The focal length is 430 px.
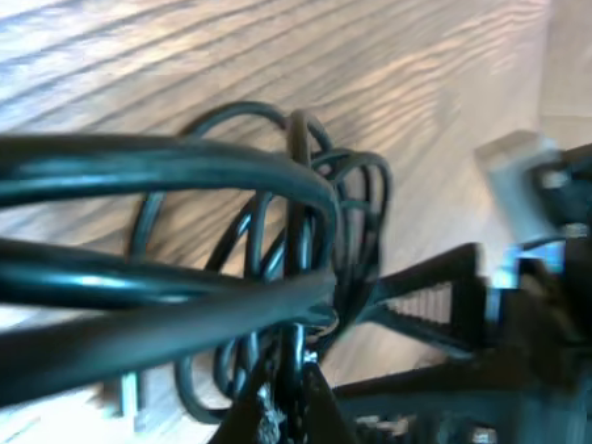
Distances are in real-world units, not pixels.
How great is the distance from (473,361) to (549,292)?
0.067 meters

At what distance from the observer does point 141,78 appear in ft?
0.419

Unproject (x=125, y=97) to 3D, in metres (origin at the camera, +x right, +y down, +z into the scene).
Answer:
(-0.050, -0.036, 0.124)

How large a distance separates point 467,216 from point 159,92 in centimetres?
42.1

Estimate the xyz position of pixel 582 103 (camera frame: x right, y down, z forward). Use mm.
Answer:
(502, -208, 747)

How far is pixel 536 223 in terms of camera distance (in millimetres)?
154

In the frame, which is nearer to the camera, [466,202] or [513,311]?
[513,311]

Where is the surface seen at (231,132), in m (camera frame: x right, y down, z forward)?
(-0.024, -0.034, 0.162)

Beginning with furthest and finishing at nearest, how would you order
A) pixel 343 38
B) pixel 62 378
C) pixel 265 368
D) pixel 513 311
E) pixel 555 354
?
pixel 343 38 → pixel 513 311 → pixel 555 354 → pixel 265 368 → pixel 62 378

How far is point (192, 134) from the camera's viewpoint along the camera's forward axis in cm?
14.7

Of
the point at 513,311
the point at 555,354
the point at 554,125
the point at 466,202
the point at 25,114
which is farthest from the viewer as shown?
the point at 554,125

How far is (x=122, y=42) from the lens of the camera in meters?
0.121

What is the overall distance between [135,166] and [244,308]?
0.026 meters

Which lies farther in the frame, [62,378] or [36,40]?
[36,40]

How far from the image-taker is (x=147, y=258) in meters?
0.140

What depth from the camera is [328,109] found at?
213 millimetres

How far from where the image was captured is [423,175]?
13.47 inches

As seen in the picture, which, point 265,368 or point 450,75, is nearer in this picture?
point 265,368

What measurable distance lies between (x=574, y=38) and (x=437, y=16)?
22.20 inches

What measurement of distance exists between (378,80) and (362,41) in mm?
29

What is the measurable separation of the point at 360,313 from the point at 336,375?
63 millimetres

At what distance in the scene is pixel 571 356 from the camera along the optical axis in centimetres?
13.6

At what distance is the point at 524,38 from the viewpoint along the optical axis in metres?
0.567
